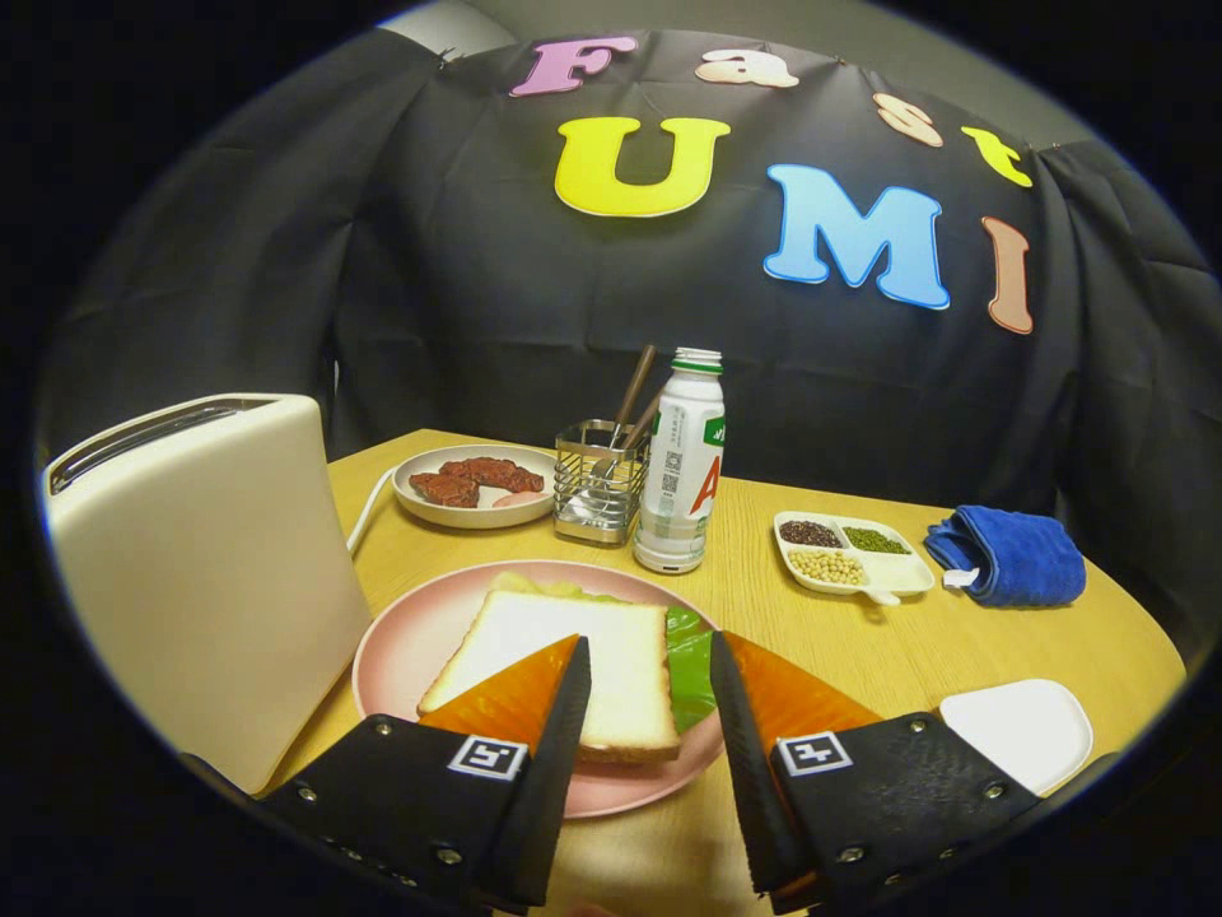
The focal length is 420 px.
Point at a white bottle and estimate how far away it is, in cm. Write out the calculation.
Position in the image: (682, 464)
Edges: (649, 455), (721, 468)
Apparent size = √((721 − 649)² + (468 − 455)²) = 73 px
True size ≈ 5.8 cm
Distance from the camera = focal length × true size ÷ apparent size = 420 × 5.8 ÷ 73 = 33.4 cm
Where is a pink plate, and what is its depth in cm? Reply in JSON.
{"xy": [407, 650], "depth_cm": 18.4}
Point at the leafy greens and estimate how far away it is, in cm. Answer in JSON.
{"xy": [691, 669], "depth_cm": 20.3}
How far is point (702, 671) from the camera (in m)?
0.201
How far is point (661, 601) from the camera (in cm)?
27.2
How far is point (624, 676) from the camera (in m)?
0.162
